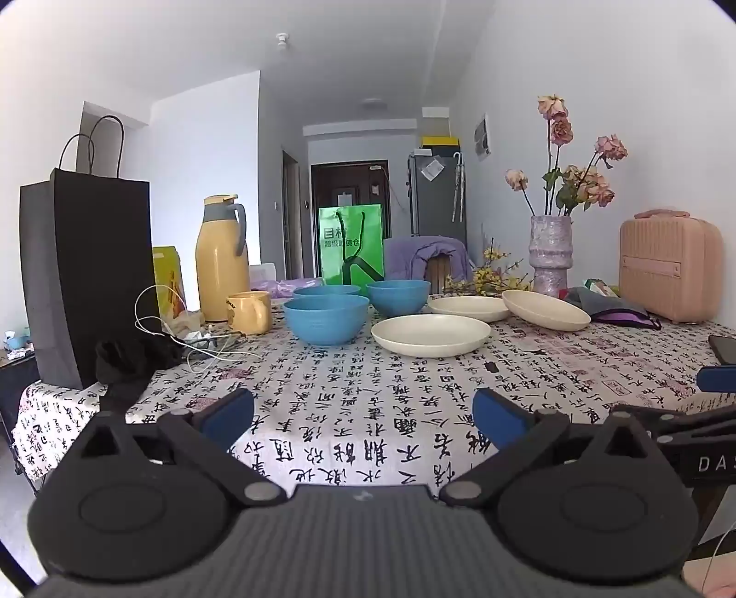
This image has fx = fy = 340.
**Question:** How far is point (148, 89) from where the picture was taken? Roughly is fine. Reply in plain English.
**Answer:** About 246 centimeters from the camera.

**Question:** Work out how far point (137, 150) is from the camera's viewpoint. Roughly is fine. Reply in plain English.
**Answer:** 285 centimeters from the camera.

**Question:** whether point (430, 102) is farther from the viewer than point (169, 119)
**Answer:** yep

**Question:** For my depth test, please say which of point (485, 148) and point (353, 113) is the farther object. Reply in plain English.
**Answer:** Point (353, 113) is the more distant one.

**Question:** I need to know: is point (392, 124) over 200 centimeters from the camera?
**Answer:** yep

